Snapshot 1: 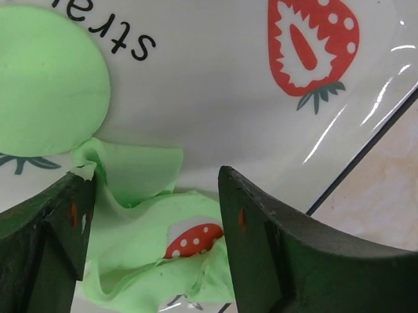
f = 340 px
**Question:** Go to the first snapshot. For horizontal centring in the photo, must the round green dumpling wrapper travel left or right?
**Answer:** right

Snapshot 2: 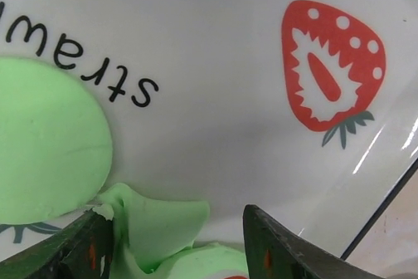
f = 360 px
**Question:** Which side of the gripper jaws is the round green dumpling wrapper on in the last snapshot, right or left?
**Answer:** left

